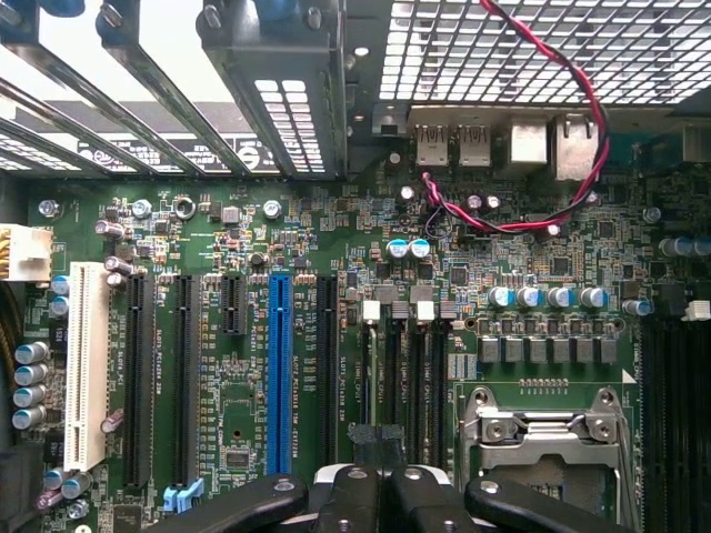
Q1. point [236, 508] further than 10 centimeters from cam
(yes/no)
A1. No

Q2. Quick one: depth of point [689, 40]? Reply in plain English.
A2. Seen from the camera, point [689, 40] lies at a depth of 12.0 centimeters.

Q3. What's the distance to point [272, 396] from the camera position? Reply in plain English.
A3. The distance between the lens and point [272, 396] is 18.6 centimeters.

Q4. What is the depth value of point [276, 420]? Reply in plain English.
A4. The camera is separated from point [276, 420] by 18.5 centimeters.

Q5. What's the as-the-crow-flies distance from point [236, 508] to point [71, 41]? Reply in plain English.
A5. The estimated distance from point [71, 41] to point [236, 508] is 10.1 centimeters.

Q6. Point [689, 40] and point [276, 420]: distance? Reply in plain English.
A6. Straight-line distance, point [689, 40] to point [276, 420]: 19.0 centimeters.

